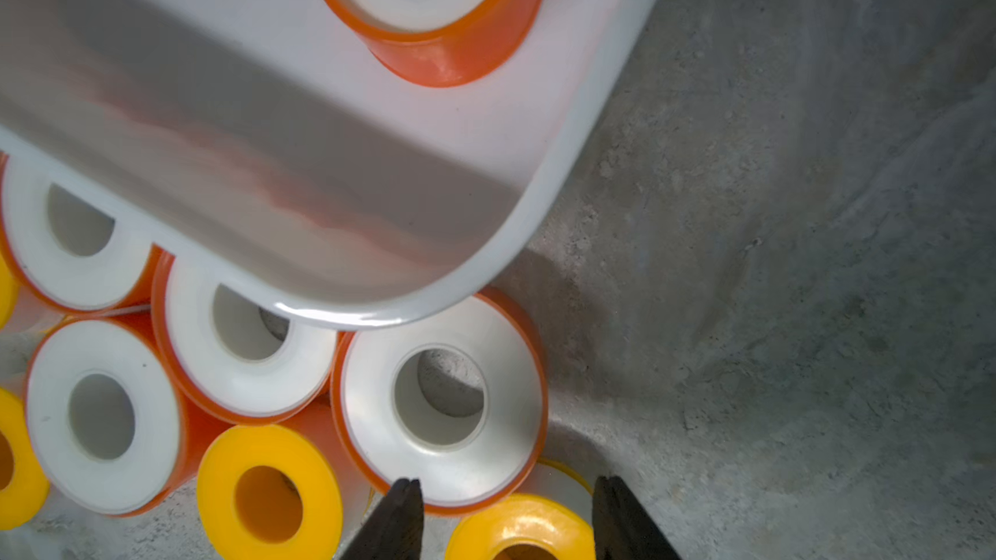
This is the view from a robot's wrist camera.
- gap between jaw tips and the yellow roll located at (498,557) (cm)?
- Estimated at 5.8 cm.
- Relative to the hand, does the sealing tape located at (443,25) fall on the left or right?
- Looks like left.
- The sealing tape located at (443,25): how far in front of the fingers, along the direction the hand points (cm)?
- 6.4 cm forward.
- Looking at the wrist camera feed, what's the up/down separation between the sealing tape located at (443,25) and the gripper's pointing line (cm)?
- It's 9.8 cm up.
